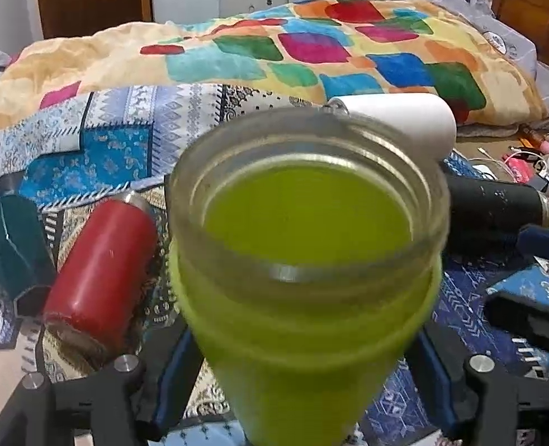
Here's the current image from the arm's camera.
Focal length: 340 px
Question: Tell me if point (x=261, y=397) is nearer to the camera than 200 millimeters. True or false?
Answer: true

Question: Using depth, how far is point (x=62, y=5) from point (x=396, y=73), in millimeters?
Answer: 2558 millimeters

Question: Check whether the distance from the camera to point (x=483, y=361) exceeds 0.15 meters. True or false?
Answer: false

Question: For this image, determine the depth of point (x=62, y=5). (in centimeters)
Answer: 182.9 centimeters

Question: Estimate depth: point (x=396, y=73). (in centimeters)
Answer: 70.6 centimeters

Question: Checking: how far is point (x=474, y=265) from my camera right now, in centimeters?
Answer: 26.7 centimeters

